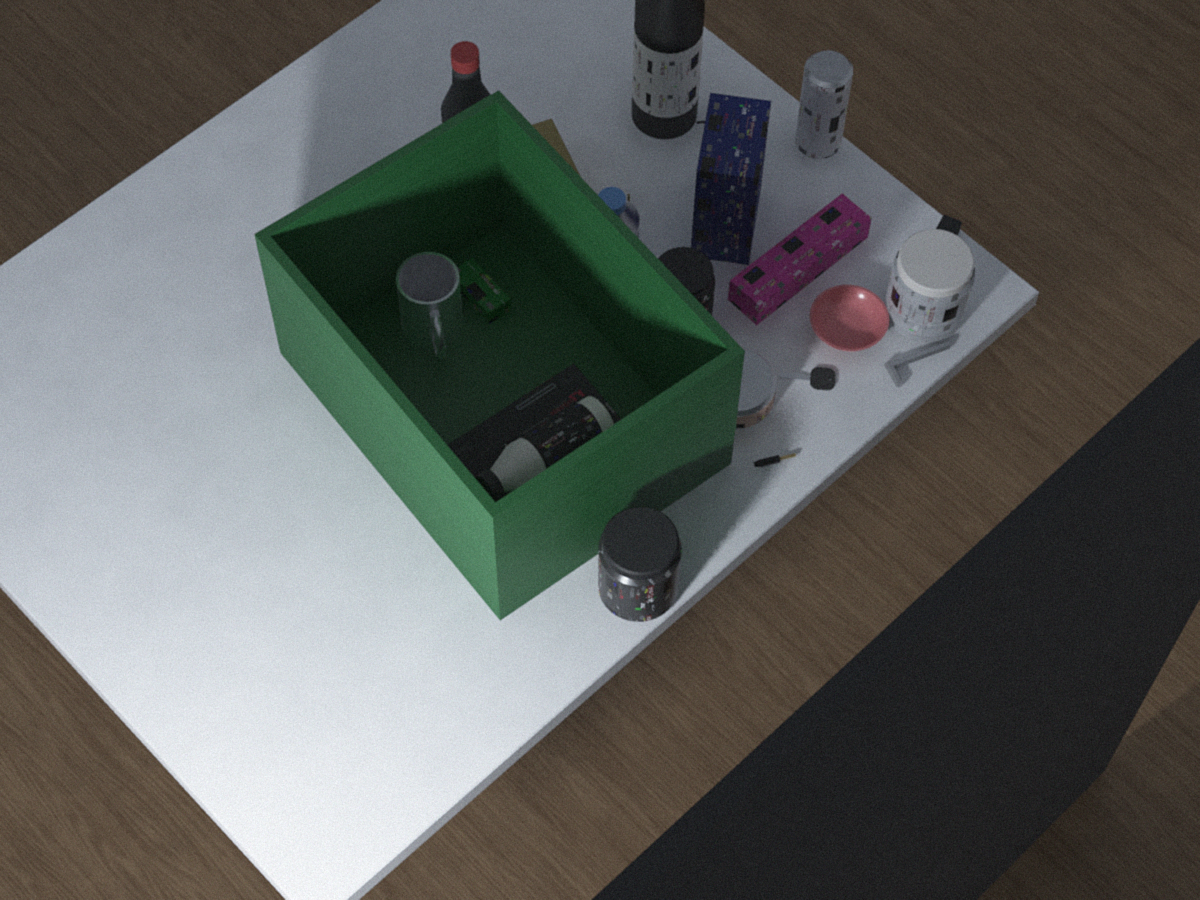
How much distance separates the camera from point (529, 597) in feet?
7.31

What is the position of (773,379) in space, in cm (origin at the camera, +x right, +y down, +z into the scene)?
(18.3, -7.4, 232.7)

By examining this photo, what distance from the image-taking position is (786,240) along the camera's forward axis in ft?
7.91

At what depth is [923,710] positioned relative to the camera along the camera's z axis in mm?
1799

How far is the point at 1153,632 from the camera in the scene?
2.49 meters

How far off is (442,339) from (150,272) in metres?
0.36

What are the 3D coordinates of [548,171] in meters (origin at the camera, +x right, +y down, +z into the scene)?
(-0.053, -0.284, 2.259)

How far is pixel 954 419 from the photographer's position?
3348 millimetres

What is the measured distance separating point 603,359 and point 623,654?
1.134 feet

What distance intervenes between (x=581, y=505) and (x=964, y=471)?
129.0cm

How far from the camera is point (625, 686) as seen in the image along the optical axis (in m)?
3.12

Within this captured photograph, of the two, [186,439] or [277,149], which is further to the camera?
[277,149]

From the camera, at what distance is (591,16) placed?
8.583ft

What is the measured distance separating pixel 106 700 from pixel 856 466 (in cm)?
143.3

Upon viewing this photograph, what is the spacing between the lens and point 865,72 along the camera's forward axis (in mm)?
3681

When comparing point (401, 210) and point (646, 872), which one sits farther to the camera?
point (401, 210)
